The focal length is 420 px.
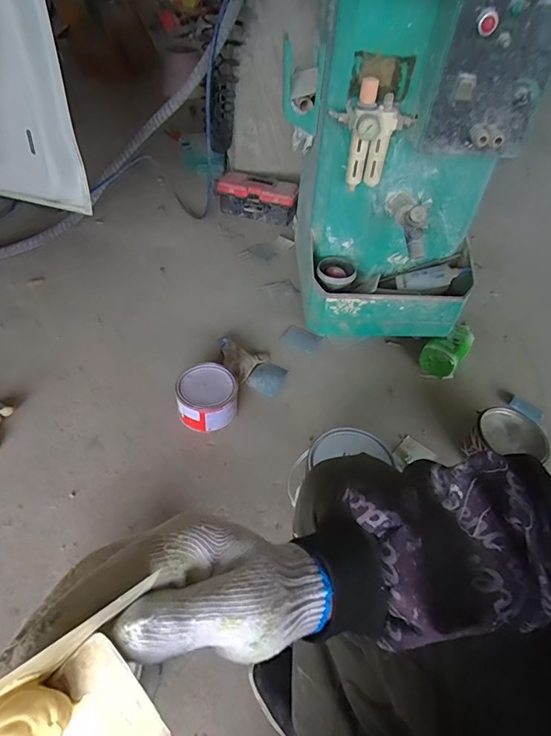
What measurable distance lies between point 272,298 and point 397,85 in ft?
2.047

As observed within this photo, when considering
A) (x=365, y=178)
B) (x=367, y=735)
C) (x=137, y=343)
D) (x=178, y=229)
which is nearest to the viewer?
(x=367, y=735)

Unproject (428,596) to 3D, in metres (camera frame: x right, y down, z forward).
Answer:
(0.091, 0.137, 0.252)

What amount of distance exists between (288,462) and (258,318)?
49.2 cm

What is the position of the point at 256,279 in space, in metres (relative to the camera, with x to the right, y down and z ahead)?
(-0.061, -0.285, 1.350)

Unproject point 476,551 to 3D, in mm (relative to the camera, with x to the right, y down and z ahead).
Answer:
(137, 125, 287)

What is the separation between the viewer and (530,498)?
11.66 inches

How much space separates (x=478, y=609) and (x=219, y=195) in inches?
63.42

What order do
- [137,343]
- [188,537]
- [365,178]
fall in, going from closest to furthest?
[188,537] → [365,178] → [137,343]

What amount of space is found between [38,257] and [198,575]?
140.3cm

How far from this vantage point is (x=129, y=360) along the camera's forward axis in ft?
3.576

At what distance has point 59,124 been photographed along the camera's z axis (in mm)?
799

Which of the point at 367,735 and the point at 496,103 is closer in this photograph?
the point at 367,735

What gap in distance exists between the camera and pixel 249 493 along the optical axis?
832mm

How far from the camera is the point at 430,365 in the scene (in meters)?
1.096

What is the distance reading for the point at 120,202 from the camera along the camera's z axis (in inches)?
62.31

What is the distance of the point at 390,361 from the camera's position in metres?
1.089

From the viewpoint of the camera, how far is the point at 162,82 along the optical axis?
2.413m

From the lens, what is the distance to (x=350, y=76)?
2.587 feet

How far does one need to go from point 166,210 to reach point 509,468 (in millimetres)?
1559

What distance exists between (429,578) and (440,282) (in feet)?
3.032

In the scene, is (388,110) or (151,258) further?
(151,258)

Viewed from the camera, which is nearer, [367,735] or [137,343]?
[367,735]
